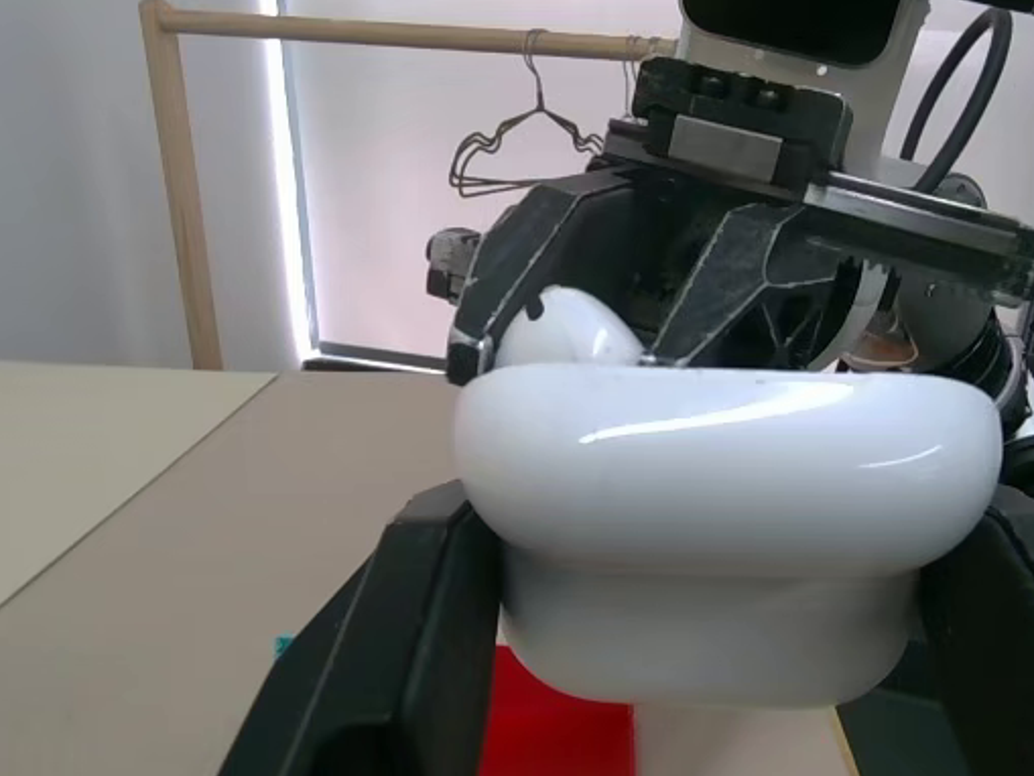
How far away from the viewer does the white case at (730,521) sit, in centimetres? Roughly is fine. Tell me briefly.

In this image, the depth of the white case at (730,521) is roughly 8 centimeters.

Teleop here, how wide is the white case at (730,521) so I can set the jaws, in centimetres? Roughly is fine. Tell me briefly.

The white case at (730,521) is roughly 4 centimeters across.

